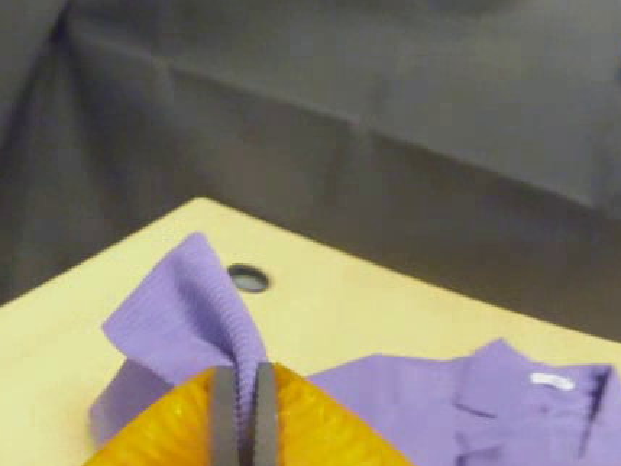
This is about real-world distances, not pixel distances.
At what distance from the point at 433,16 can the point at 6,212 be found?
3.091ft

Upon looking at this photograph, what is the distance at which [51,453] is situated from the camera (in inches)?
9.81

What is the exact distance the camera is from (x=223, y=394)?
12.3 cm

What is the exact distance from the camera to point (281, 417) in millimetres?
113

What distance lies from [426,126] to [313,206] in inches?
8.36

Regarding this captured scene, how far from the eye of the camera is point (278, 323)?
0.484 metres

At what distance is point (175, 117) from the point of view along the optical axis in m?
0.713

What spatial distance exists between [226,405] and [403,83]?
1.796 ft

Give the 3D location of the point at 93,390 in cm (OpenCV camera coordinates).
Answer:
(-16.4, 14.7, 31.9)

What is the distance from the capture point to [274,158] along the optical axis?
2.214 feet

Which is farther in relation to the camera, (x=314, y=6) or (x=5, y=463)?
(x=314, y=6)

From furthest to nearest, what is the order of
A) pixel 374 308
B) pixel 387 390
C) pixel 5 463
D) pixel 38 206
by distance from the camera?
1. pixel 38 206
2. pixel 374 308
3. pixel 387 390
4. pixel 5 463

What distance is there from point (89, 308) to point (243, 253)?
239 mm

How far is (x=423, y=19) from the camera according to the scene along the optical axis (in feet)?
1.733

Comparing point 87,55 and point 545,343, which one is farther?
point 87,55

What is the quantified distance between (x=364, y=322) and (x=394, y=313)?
0.174ft

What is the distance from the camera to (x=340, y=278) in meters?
0.613

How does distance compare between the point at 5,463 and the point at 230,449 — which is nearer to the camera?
the point at 230,449

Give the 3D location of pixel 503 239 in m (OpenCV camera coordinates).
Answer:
(0.265, 0.017, 0.598)

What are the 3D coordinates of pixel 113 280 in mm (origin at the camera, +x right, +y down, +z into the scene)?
(-205, 61, 456)

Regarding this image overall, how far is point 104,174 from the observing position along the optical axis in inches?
32.13

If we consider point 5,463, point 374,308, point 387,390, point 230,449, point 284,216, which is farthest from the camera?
point 284,216

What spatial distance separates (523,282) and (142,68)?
28.33 inches
